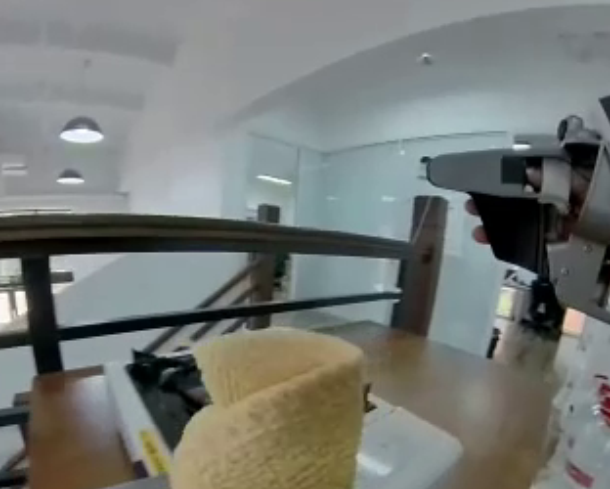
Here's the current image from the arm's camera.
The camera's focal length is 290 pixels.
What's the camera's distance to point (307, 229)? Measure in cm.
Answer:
Around 90.0 centimeters.
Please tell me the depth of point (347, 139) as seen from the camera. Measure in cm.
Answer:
Roughly 434.6 centimeters from the viewpoint.
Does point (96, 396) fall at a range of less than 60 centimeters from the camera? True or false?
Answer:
true
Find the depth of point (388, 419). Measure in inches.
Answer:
10.4 inches.
